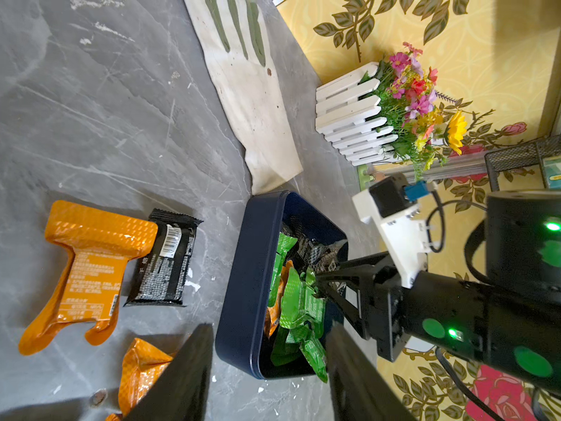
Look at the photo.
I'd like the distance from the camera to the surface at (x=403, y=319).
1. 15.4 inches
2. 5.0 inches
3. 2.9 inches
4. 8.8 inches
4.
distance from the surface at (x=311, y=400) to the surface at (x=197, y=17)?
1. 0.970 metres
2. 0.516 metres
2.
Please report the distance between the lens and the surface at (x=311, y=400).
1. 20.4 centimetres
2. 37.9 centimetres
2.
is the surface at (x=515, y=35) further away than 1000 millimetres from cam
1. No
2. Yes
1.
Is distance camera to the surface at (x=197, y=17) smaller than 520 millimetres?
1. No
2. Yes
2.
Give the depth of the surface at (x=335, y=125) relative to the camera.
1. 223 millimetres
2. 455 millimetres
2.
